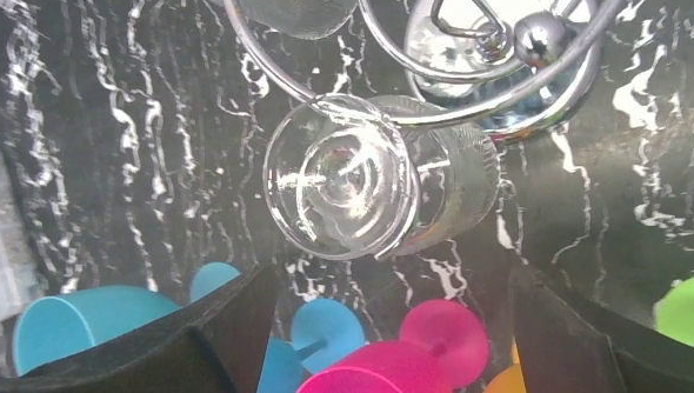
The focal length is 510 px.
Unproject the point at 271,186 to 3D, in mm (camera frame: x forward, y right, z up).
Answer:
(183, -26, 3)

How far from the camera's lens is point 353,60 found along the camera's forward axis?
1.413 ft

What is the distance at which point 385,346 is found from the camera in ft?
0.994

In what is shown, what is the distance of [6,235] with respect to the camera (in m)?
0.613

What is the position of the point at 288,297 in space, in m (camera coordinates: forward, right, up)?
(0.473, -0.052, -0.092)

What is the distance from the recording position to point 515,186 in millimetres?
374

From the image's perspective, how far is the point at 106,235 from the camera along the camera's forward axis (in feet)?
1.891

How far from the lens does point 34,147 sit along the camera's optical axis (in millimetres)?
622

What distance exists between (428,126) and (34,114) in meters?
0.594

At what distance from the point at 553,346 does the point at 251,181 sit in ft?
1.333

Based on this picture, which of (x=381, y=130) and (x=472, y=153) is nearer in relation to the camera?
(x=381, y=130)

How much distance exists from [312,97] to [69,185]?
50.9 cm

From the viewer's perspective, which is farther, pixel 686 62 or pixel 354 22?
pixel 354 22

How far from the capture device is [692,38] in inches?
12.45

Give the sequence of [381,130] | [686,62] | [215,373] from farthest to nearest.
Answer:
[686,62]
[381,130]
[215,373]

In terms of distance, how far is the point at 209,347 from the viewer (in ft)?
0.326

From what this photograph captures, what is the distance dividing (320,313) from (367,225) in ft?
0.997

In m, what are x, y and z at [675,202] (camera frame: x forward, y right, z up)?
(0.325, 0.224, -0.004)

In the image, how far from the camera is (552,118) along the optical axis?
346 mm

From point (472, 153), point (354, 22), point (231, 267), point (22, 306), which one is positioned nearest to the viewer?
point (472, 153)

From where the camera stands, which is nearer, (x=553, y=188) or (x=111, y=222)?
(x=553, y=188)

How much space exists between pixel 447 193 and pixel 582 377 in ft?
0.382

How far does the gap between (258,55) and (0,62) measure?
0.596 metres
